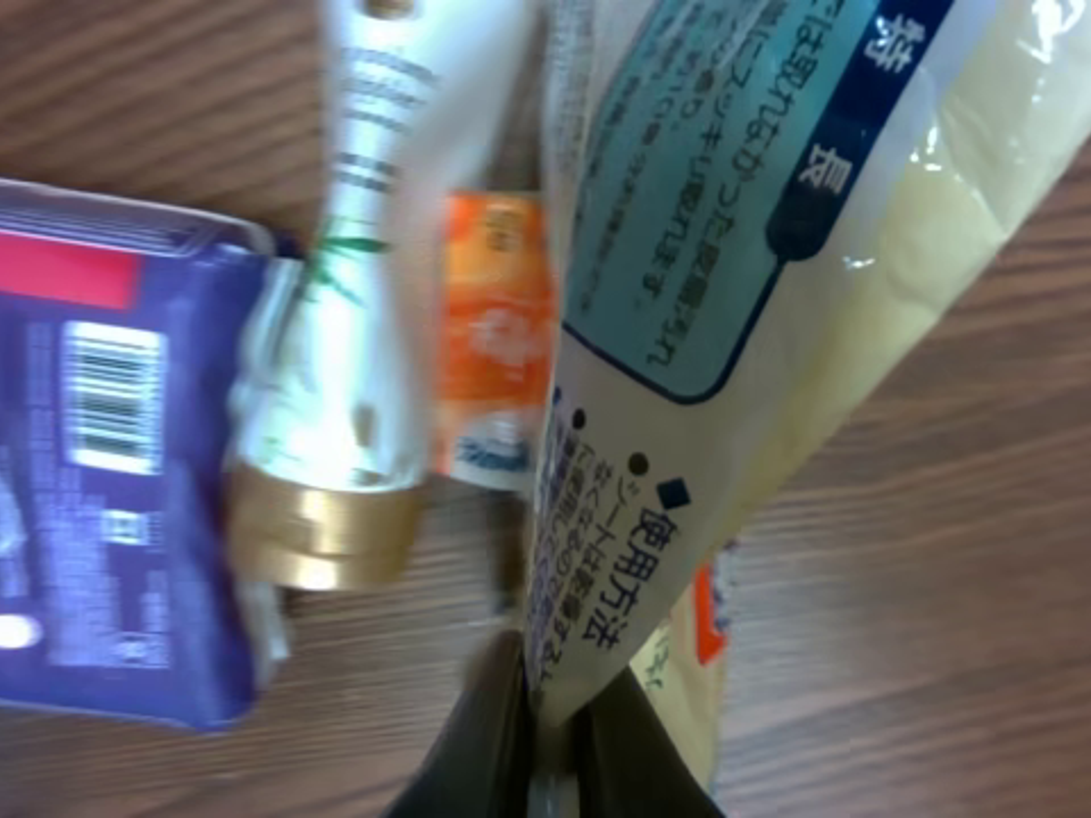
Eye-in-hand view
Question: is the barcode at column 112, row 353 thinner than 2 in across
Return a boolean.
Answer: True

